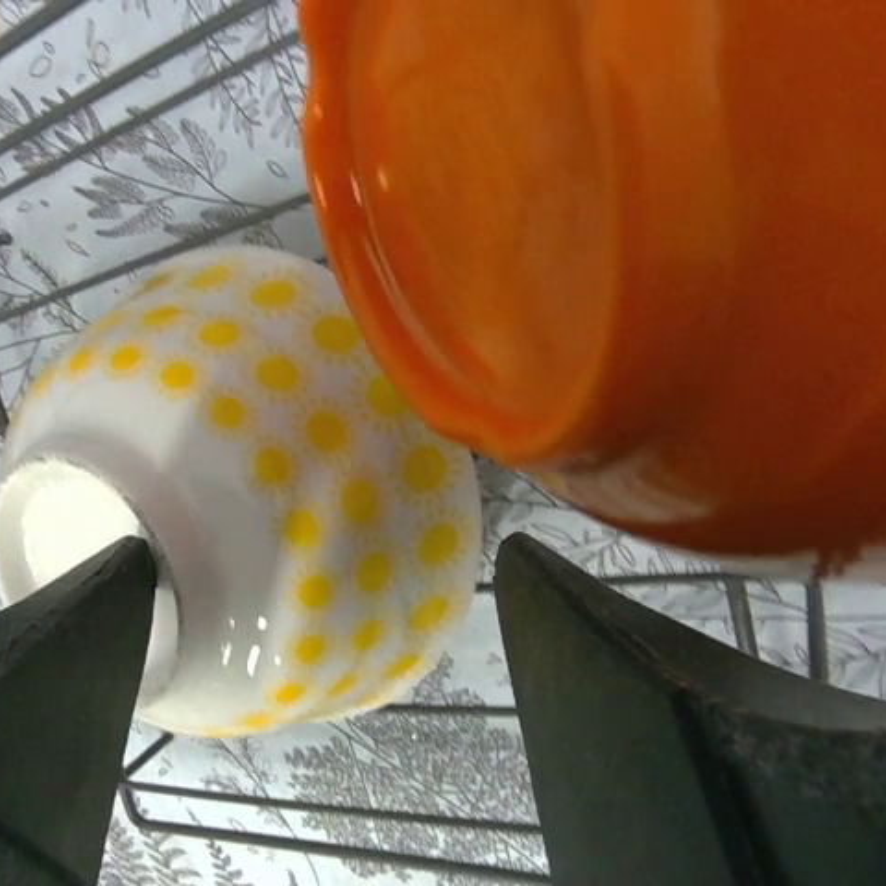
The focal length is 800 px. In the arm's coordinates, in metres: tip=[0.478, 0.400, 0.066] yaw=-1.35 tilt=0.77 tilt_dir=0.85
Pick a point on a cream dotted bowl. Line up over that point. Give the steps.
Cream dotted bowl: pixel (220, 438)
Going straight down, the gripper lands at: (324, 550)
Gap right in the image ≈ -0.015 m
Gap up in the image ≈ 0.022 m
Image right, in the arm's axes = (cos(yaw), sin(yaw)) = (cos(-1.35), sin(-1.35)) = (0.219, -0.976)
Image up, in the arm's axes = (-sin(yaw), cos(yaw)) = (0.976, 0.219)
Move = gap right × image right + gap up × image up = -0.015 × (0.219, -0.976) + 0.022 × (0.976, 0.219) = (0.018, 0.019) m
Target = tip + move = (0.478, 0.400) + (0.018, 0.019) = (0.496, 0.419) m
Distance to move = √(0.018² + 0.019²) = 0.026 m
Lined up before moving (within 0.02 m)? 0.026 ≥ 0.02, so no
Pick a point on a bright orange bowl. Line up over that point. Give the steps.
Bright orange bowl: pixel (715, 222)
Going straight down, the gripper lands at: (324, 550)
Gap right in the image ≈ 0.066 m
Gap up in the image ≈ 0.059 m
Image right, in the arm's axes = (cos(yaw), sin(yaw)) = (cos(-1.35), sin(-1.35)) = (0.219, -0.976)
Image up, in the arm's axes = (-sin(yaw), cos(yaw)) = (0.976, 0.219)
Move = gap right × image right + gap up × image up = 0.066 × (0.219, -0.976) + 0.059 × (0.976, 0.219) = (0.072, -0.051) m
Target = tip + move = (0.478, 0.400) + (0.072, -0.051) = (0.550, 0.349) m
Distance to move = √(0.072² + (-0.051)²) = 0.088 m
Lined up before moving (within 0.02 m)? 0.088 ≥ 0.02, so no
